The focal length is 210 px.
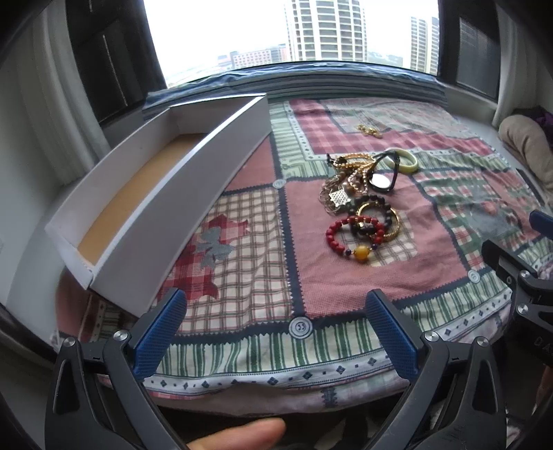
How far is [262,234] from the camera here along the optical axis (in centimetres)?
28.8

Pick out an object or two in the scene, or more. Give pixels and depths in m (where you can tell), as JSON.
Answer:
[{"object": "long white box", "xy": [166, 194], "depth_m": 0.237}, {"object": "patchwork cloth", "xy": [346, 287], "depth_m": 0.218}, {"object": "red bead bracelet", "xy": [349, 235]}]

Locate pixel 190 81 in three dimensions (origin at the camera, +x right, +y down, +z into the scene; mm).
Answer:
(-332, -588, 651)

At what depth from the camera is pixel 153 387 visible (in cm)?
16.2

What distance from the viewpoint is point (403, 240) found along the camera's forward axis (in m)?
0.251

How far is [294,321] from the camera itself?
0.200 metres

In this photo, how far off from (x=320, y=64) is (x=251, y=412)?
2.877 ft

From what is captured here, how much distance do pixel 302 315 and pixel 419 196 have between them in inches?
10.71

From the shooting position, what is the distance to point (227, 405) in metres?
0.153

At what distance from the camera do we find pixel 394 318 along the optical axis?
0.256ft

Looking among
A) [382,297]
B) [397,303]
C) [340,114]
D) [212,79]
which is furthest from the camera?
[212,79]

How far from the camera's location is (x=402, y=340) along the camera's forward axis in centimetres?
6.5

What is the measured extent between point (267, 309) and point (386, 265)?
147 millimetres

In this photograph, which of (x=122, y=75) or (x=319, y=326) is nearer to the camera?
(x=319, y=326)

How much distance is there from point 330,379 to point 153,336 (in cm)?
16.8

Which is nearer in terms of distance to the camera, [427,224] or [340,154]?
[427,224]

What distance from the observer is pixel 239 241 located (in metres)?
0.284

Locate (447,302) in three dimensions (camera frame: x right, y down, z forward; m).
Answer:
(0.207, 0.086, 0.181)
